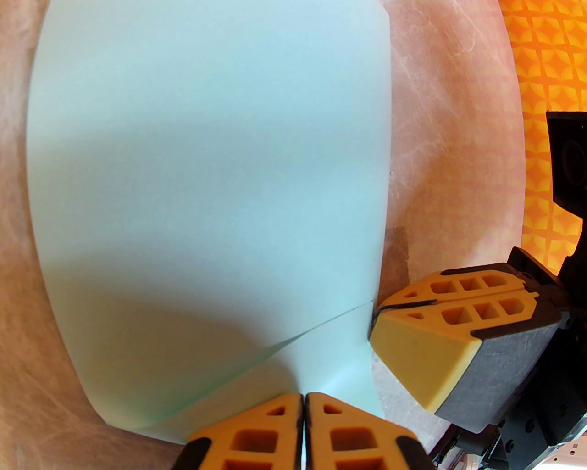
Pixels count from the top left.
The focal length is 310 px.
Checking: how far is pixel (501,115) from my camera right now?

It's 22.9cm away.

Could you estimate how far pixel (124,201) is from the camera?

Approximately 5.0cm.

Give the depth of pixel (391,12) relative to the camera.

Pixel (391,12) sits about 9.3cm away.

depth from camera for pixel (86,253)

That's 4.6cm.

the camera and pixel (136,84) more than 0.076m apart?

No

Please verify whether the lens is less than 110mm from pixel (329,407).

Yes

